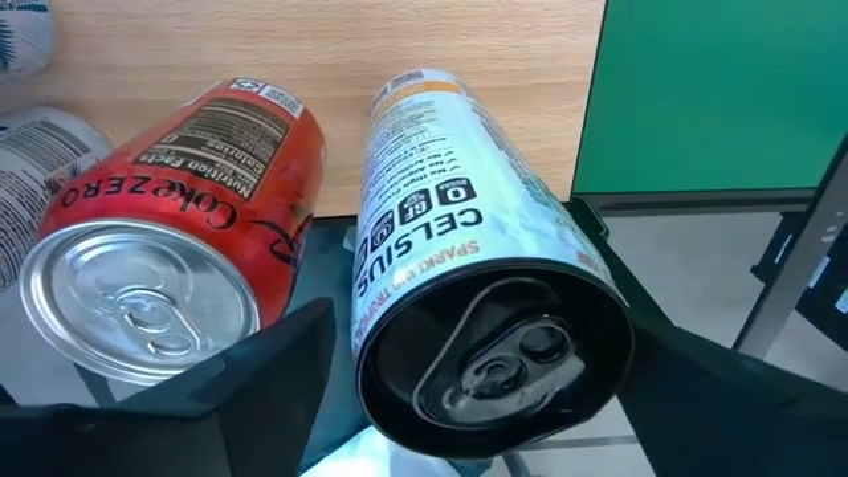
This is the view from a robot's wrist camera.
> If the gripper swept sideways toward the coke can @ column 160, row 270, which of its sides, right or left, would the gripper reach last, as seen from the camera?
left
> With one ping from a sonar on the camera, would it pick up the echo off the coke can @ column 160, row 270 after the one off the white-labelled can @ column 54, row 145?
no
